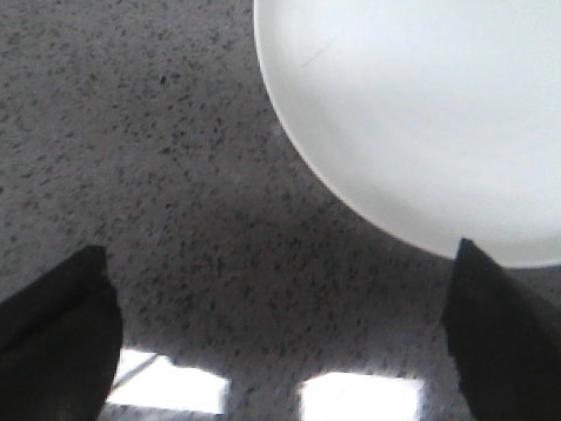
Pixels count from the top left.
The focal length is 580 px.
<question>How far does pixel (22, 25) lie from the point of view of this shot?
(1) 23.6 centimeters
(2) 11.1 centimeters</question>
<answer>1</answer>
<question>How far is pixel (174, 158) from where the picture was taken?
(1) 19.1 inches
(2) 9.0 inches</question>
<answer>2</answer>
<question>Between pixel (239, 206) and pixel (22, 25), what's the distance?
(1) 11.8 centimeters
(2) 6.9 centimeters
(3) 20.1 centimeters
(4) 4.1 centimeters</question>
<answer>1</answer>
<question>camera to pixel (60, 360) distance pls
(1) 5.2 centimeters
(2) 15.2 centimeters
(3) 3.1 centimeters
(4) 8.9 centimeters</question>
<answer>4</answer>
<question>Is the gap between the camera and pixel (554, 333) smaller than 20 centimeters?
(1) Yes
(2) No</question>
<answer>1</answer>
